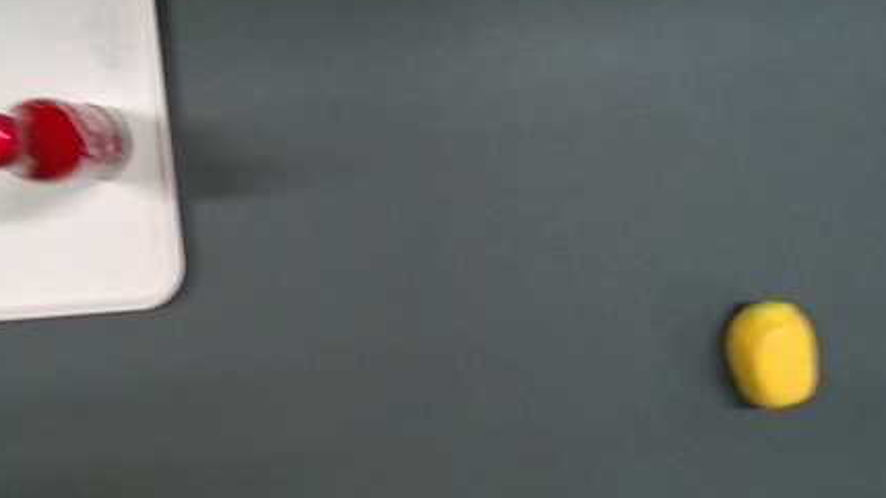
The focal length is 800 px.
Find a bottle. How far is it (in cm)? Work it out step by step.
Pixel: (46, 141)
Edges: (42, 100), (42, 180)
Apparent size = 180 − 100 = 80 px
Physical size ≈ 4.6 cm
Distance = focal length × physical size / apparent size = 800 × 4.6 / 80 = 46.0 cm
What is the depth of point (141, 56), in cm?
56.7
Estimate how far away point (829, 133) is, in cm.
57.6
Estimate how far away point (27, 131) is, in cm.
42.5
